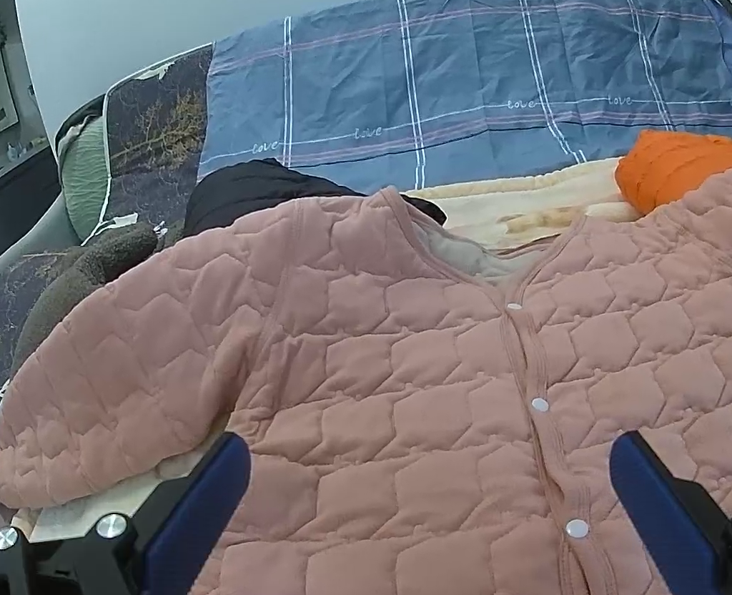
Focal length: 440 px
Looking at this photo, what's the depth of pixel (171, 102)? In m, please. about 1.138 meters
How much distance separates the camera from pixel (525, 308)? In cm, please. about 36.7 centimeters
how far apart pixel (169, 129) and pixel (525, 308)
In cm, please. about 118.6 centimeters
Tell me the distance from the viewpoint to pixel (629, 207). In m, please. about 0.553 meters
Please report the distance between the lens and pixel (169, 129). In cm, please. about 115.3 centimeters
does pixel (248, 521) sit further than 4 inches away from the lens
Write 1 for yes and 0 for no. 1
